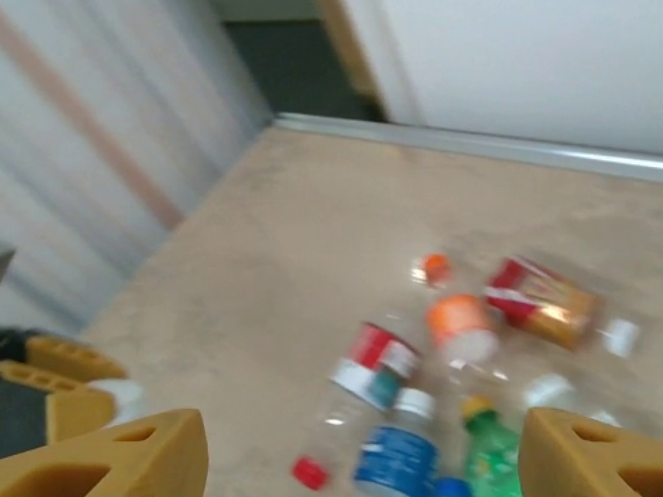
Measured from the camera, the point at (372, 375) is 48.4cm away.
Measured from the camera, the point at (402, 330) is 57.3cm away.
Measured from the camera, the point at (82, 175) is 81.7cm away.
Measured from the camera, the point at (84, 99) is 79.2cm away.
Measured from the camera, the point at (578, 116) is 68.0cm away.
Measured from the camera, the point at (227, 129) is 98.3cm away.
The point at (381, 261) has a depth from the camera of 65.0cm.
